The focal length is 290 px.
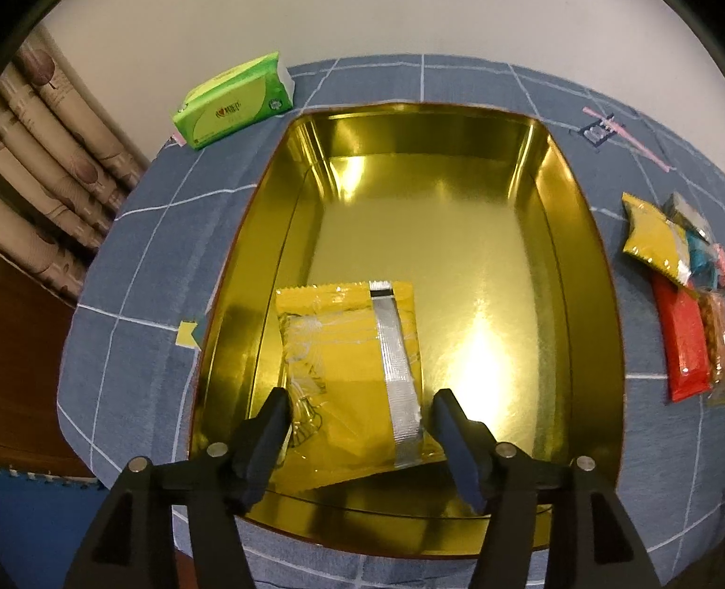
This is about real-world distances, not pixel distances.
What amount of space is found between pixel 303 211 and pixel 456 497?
0.637 feet

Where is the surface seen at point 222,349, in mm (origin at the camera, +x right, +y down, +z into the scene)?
(-63, 24, 118)

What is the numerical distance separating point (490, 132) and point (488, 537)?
0.217 m

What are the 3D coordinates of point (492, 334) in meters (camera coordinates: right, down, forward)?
(0.068, 0.020, 0.139)

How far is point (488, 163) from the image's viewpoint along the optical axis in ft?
0.617

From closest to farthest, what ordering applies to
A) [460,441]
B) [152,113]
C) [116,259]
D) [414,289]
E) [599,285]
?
[460,441]
[599,285]
[414,289]
[116,259]
[152,113]

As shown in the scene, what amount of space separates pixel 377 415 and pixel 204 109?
0.336 meters

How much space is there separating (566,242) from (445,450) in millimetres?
133

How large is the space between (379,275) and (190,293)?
136mm

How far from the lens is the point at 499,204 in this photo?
171 millimetres

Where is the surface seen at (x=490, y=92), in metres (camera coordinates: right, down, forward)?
(0.140, -0.227, 0.239)

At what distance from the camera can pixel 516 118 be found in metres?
0.147

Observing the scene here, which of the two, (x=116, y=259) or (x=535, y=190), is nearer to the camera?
(x=535, y=190)

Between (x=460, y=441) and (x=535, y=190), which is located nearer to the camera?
(x=460, y=441)

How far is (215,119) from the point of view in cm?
25.0

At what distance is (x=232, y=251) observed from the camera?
0.129 metres

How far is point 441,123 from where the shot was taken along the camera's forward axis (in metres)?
0.170

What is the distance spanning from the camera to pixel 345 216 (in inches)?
7.29

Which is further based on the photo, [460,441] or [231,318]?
[231,318]

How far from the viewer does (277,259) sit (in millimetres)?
168

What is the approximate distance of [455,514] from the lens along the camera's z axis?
0.104 meters

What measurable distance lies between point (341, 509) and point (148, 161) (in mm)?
892

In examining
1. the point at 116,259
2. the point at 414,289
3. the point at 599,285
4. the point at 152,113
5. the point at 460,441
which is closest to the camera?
the point at 460,441
